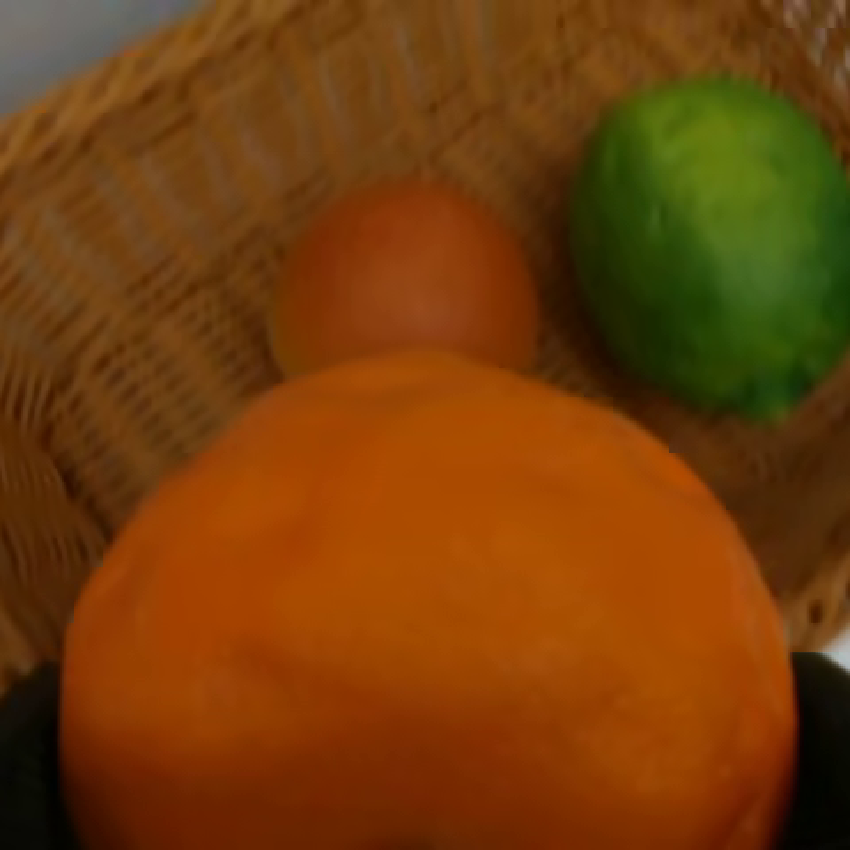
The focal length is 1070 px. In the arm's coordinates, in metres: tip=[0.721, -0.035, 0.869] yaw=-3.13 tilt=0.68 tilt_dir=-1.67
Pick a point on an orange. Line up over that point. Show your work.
Orange: at (422, 604)
Where the gripper would land: (422, 695)
Error right in the image ≈ -0.004 m
Error up in the image ≈ 0.006 m
Image right, in the arm's axes = (cos(yaw), sin(yaw)) = (cos(-3.13), sin(-3.13)) = (-1.000, -0.012)
Image up, in the arm's axes = (-sin(yaw), cos(yaw)) = (0.012, -1.000)
Move = error right · image right + error up · image up = -0.004 · (-1.000, -0.012) + 0.006 · (0.012, -1.000) = (0.004, -0.006) m
Goal = tip + move = (0.721, -0.035) + (0.004, -0.006) = (0.725, -0.041) m
Distance to move = √(0.004² + (-0.006)²) = 0.007 m
Already lined up (within 0.02 m)? 0.007 < 0.02, so yes
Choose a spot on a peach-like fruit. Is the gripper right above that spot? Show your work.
Peach-like fruit: at (404, 278)
Where the gripper would land: (422, 695)
Error right in the image ≈ 0.008 m
Error up in the image ≈ 0.091 m
Image right, in the arm's axes = (cos(yaw), sin(yaw)) = (cos(-3.13), sin(-3.13)) = (-1.000, -0.012)
Image up, in the arm's axes = (-sin(yaw), cos(yaw)) = (0.012, -1.000)
Move = error right · image right + error up · image up = 0.008 · (-1.000, -0.012) + 0.091 · (0.012, -1.000) = (-0.007, -0.091) m
Goal = tip + move = (0.721, -0.035) + (-0.007, -0.091) = (0.714, -0.126) m
Distance to move = √((-0.007)² + (-0.091)²) = 0.091 m
Lined up (within 0.02 m)? 0.091 ≥ 0.02, so no
